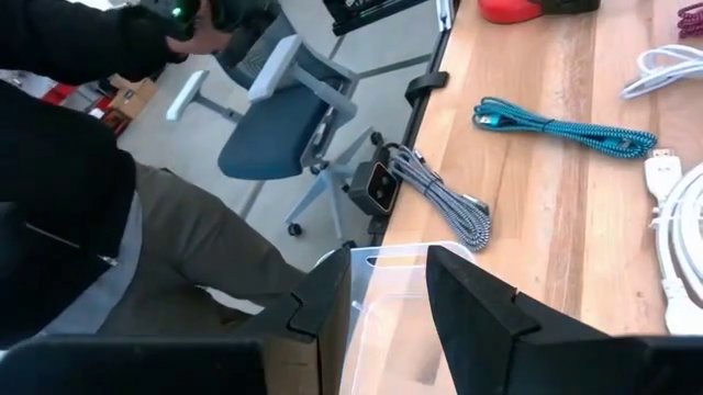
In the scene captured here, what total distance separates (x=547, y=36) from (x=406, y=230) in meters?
0.286

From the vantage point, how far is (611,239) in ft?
0.855

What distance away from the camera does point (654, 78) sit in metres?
0.288

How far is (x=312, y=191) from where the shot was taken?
172.4 cm

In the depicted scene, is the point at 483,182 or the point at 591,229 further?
the point at 483,182

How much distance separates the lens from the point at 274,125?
136.4 cm

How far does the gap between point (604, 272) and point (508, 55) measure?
0.293m

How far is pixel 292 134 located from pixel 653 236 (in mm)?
1109

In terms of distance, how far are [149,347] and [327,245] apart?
1570mm

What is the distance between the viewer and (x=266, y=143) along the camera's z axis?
1317mm

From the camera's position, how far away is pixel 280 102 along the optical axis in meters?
1.451

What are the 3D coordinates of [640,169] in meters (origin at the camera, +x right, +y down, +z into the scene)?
(0.227, -0.024, 0.276)

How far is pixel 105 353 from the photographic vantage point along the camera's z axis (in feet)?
0.114

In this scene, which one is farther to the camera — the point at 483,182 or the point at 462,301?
the point at 483,182

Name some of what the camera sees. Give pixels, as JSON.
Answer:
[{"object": "clear container", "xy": [386, 296]}, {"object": "person", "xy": [99, 219]}]

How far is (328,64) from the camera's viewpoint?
1.284 m

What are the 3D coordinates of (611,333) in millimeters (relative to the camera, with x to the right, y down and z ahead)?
(170, 88, 231)
